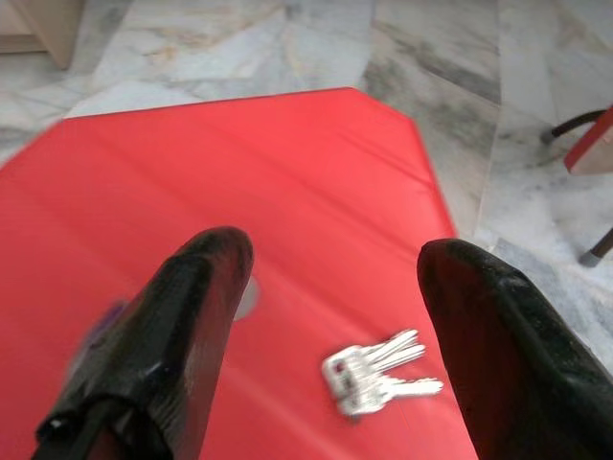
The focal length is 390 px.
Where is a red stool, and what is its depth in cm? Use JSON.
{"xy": [287, 192], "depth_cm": 23.7}
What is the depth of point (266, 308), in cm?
20.4
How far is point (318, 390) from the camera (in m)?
0.186
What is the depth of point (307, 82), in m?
0.878
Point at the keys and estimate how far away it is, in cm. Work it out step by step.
Location: (374, 373)
Edges: (372, 345), (388, 400)
Apparent span = sqrt((388 - 372)**2 + (400 - 345)**2) = 57 px
True span ~ 2.6 cm
Distance = focal length * true span / apparent span = 390 * 2.6 / 57 = 17.8 cm
